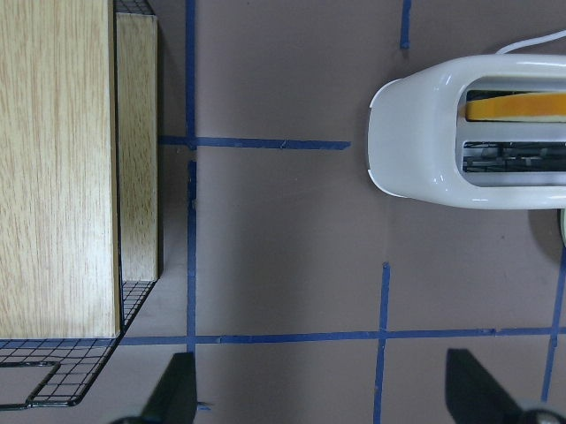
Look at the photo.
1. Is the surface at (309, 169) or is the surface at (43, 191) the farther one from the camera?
The surface at (309, 169) is farther.
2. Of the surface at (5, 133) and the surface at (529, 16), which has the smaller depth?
The surface at (5, 133) is closer to the camera.
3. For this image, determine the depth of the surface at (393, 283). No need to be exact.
I'd say 515 millimeters.
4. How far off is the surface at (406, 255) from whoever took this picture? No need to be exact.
Maybe 511 millimeters.
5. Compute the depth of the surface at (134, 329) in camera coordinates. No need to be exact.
Around 484 millimeters.
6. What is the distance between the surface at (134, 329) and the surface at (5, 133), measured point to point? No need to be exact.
282 millimeters
